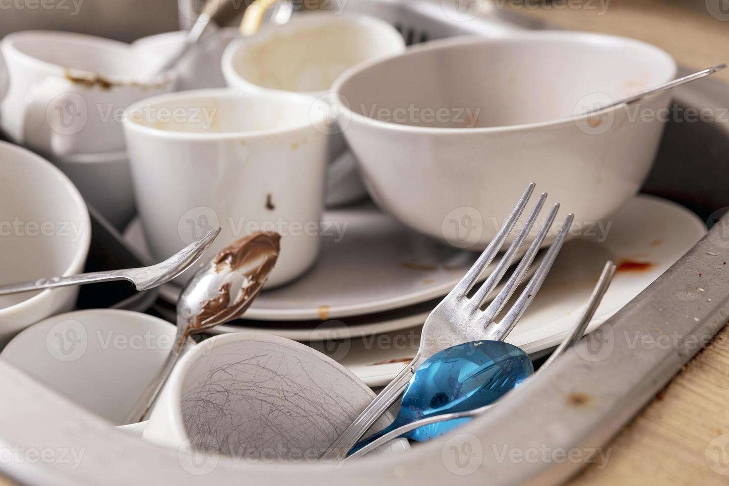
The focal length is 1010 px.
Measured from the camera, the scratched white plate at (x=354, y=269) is 449 millimeters away.
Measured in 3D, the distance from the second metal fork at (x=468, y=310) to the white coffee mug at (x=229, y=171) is 114 millimeters.
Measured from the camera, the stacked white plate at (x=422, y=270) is 440 millimeters away.
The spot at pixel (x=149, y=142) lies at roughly 402 millimeters from the camera.
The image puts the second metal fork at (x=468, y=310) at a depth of 355 millimeters.
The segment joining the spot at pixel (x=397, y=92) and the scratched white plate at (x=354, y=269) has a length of 85 millimeters.
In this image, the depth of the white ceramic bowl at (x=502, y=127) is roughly 386 millimeters.
